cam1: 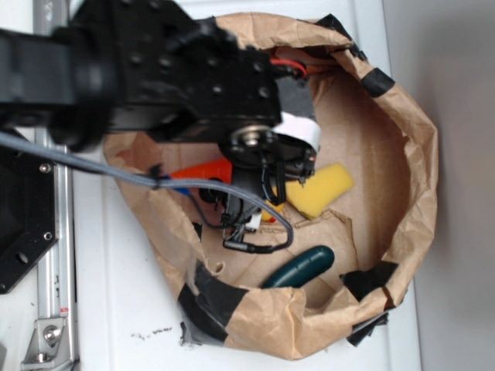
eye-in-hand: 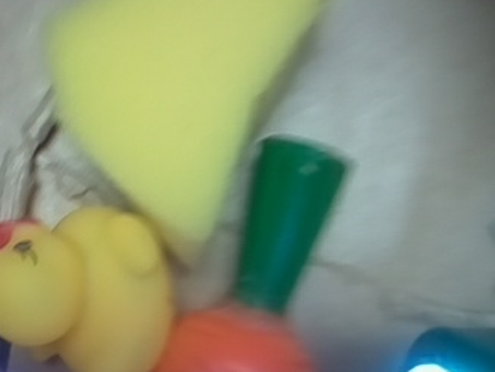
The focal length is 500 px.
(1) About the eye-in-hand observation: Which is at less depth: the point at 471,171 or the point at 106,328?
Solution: the point at 106,328
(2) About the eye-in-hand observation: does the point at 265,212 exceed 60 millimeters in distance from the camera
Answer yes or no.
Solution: yes
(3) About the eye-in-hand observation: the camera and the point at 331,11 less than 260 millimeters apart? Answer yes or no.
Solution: yes
